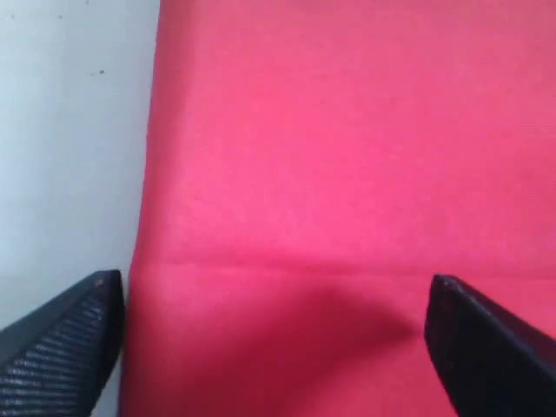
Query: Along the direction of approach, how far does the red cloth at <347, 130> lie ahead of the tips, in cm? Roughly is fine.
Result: 4 cm.
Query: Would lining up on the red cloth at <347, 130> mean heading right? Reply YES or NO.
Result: YES.
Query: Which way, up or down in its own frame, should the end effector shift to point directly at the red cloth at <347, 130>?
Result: Up.
